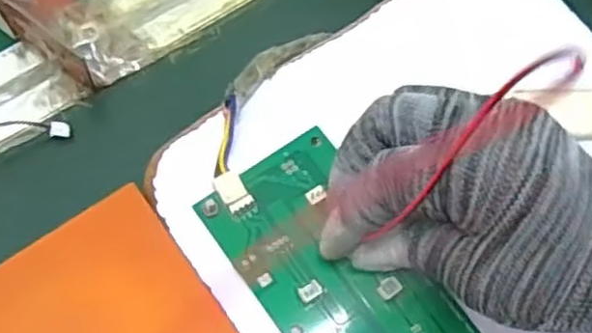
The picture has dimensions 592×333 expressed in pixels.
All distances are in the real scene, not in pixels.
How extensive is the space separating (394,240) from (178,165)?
0.10 metres

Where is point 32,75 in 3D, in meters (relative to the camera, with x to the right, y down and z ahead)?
(-0.125, -0.043, 0.341)

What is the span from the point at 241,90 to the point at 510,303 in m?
0.14

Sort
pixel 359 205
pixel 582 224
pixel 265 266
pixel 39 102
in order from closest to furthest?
pixel 582 224, pixel 359 205, pixel 265 266, pixel 39 102

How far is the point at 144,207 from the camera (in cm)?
30.0

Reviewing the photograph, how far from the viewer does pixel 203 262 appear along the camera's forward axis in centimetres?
29.2

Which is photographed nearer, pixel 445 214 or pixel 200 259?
pixel 445 214

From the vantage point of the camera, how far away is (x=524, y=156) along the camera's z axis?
0.760ft

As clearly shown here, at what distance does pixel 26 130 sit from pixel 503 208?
0.691 ft

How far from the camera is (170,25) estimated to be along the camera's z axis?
0.35 m

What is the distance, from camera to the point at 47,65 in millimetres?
341

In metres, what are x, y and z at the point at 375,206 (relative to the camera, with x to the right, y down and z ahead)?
(0.028, 0.014, 0.259)

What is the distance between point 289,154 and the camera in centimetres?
31.1

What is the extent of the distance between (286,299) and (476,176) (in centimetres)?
9.6

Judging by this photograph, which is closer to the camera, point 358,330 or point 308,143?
point 358,330

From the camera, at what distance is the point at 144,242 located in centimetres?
29.5

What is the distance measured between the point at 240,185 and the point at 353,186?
56 mm

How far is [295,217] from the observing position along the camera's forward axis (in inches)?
11.82

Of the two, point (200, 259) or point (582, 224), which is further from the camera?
point (200, 259)

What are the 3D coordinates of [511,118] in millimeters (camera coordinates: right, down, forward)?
(72, -16, 244)

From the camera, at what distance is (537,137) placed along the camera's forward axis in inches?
9.37

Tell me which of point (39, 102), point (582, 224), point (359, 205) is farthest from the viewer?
point (39, 102)
